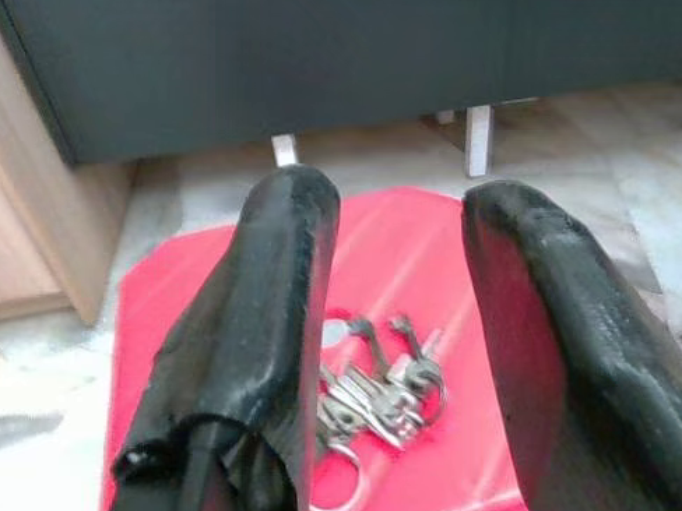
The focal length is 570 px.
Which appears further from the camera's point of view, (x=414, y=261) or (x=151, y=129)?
(x=151, y=129)

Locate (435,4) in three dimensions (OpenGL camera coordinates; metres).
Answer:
(0.150, 0.404, -0.874)

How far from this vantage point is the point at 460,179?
1223 millimetres

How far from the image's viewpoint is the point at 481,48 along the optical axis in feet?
3.043

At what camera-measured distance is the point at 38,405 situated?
0.889 metres

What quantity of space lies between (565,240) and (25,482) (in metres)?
0.913

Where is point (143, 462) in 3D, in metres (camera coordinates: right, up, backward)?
(-0.023, -0.024, -0.067)

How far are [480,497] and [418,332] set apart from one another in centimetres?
10.1

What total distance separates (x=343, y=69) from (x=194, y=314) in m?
0.915

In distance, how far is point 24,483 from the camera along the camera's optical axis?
0.798 m

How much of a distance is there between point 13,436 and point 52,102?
1.671ft

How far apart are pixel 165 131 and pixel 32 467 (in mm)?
540

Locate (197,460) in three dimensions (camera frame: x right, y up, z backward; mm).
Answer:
(-16, -23, -65)

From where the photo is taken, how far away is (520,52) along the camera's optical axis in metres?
0.941

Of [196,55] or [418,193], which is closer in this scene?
[418,193]

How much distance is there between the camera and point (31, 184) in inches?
33.55

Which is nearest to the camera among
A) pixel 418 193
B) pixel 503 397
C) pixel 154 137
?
pixel 503 397

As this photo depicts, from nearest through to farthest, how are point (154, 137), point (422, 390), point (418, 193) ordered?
1. point (422, 390)
2. point (418, 193)
3. point (154, 137)

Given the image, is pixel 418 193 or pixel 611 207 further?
pixel 611 207

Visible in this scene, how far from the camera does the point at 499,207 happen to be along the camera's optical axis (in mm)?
82

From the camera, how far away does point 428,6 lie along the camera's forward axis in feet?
2.869

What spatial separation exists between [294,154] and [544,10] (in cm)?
53.0

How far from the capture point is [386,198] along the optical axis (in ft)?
1.456
